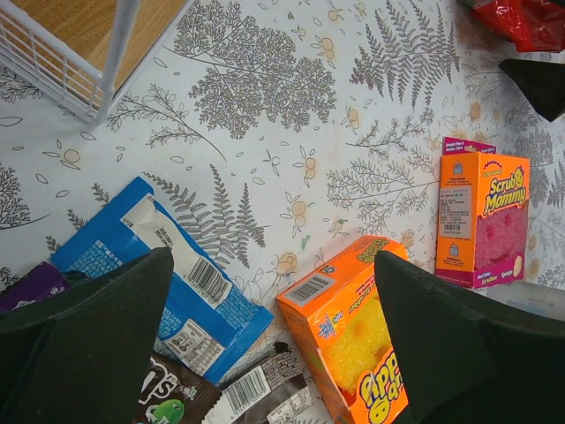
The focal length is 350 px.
Would you say the blue pack at (191,299) is less than 200 millimeters from the gripper's fingertips? Format: JSON
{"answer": true}

